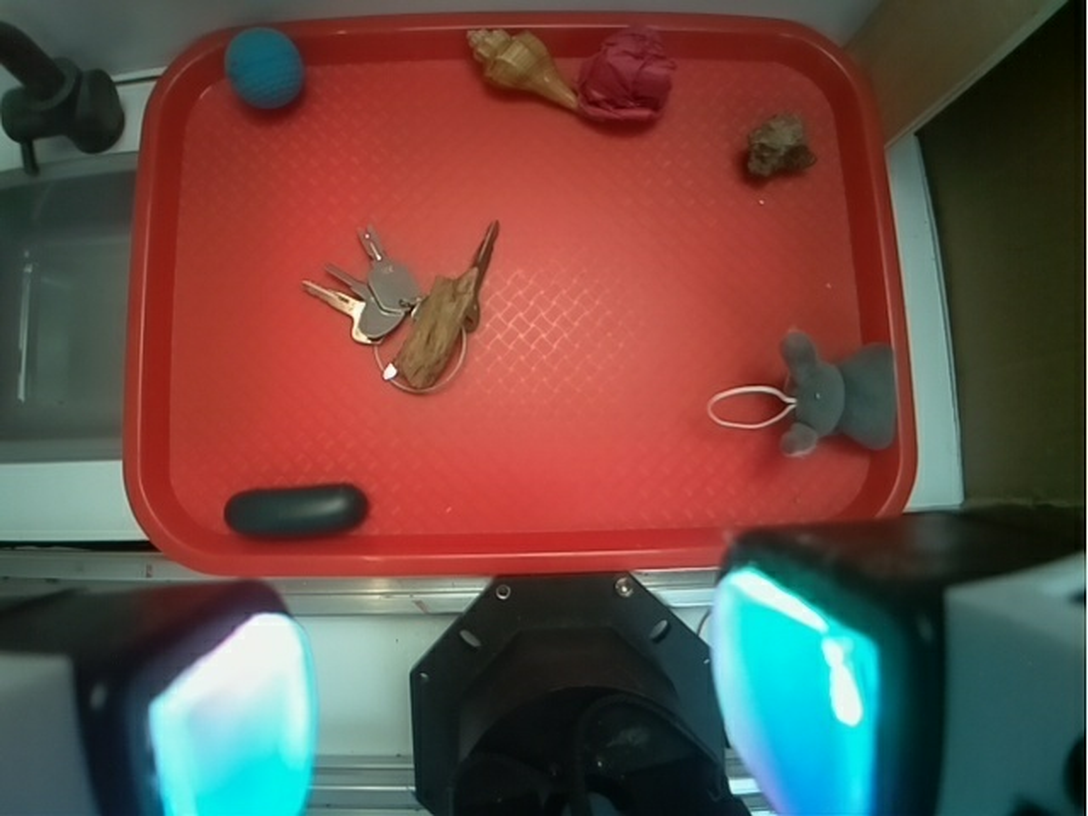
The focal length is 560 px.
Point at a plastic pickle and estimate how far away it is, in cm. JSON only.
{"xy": [296, 509], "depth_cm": 26.4}
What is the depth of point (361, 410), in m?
0.290
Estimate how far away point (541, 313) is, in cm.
29.6
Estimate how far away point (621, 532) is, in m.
0.284
